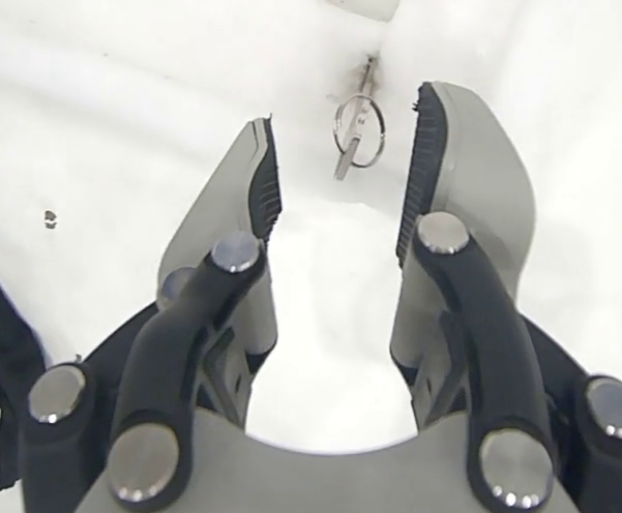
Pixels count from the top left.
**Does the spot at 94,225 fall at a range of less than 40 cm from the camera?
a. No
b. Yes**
b.

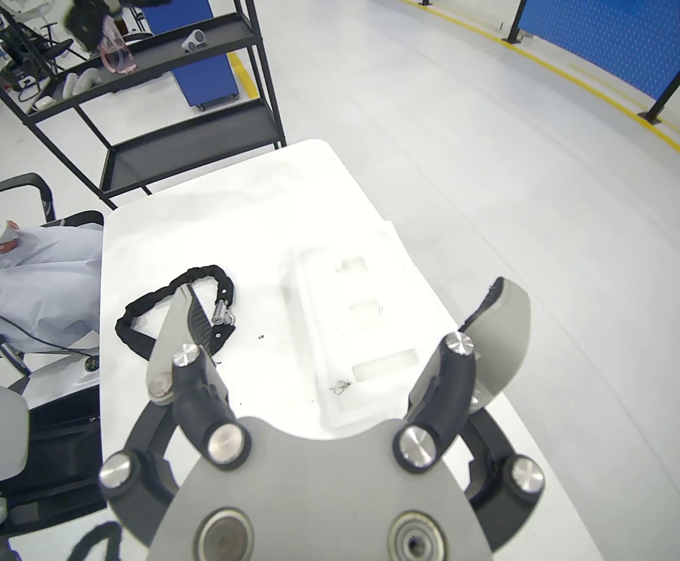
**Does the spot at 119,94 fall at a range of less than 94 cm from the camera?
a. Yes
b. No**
b.

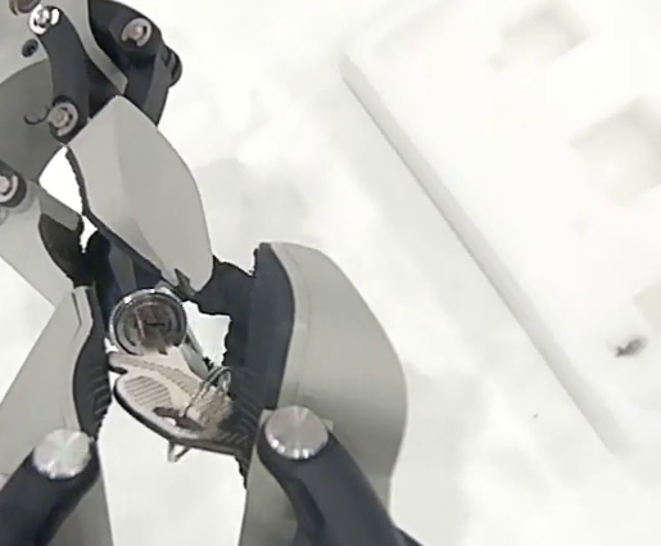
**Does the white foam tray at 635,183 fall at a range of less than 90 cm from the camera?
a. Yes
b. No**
a.

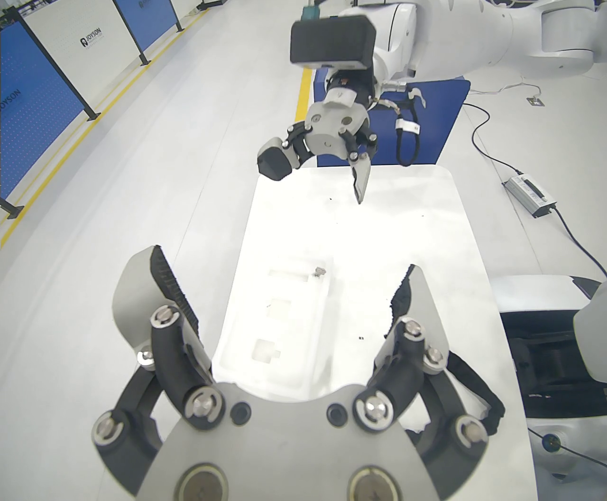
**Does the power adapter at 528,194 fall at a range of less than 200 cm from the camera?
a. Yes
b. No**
a.

